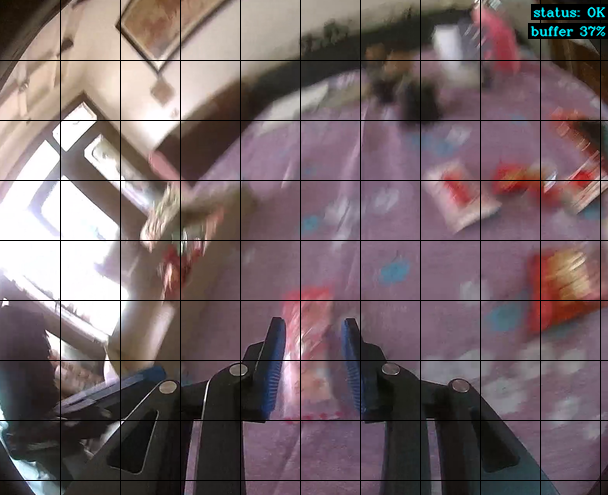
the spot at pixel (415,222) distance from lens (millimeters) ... 179
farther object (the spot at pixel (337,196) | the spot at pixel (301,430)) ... spot at pixel (337,196)
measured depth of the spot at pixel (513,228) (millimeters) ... 127
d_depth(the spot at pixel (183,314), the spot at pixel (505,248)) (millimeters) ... 97
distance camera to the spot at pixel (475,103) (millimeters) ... 216
